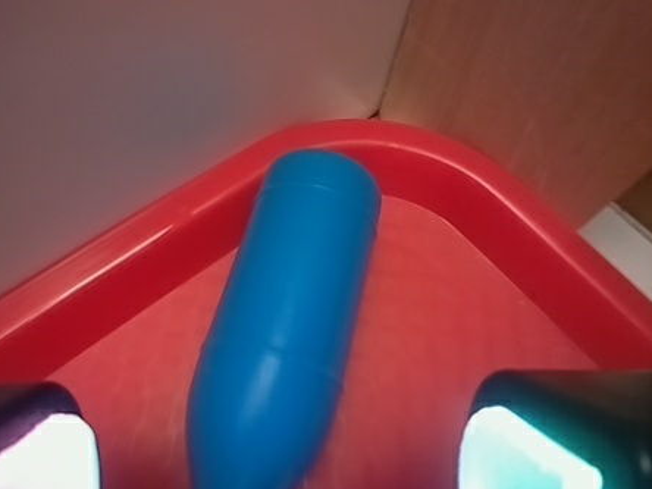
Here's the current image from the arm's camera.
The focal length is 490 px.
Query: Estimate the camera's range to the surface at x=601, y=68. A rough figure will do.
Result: 5 inches
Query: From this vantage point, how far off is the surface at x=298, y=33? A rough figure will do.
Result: 5 inches
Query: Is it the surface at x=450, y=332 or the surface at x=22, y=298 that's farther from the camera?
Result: The surface at x=450, y=332
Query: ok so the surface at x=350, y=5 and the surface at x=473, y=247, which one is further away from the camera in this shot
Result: The surface at x=473, y=247
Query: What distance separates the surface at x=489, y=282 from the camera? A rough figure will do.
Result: 6 inches
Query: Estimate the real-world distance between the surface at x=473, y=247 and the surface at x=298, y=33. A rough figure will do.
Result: 3 inches
